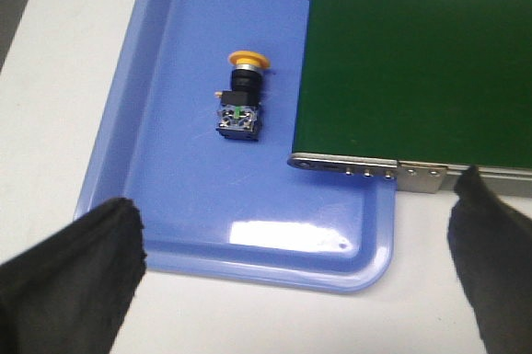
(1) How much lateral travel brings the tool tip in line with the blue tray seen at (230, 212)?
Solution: 0.051 m left, roughly.
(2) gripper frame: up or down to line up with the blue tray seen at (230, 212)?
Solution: Move down.
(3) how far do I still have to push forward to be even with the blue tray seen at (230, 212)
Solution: 0.238 m in the pointing direction.
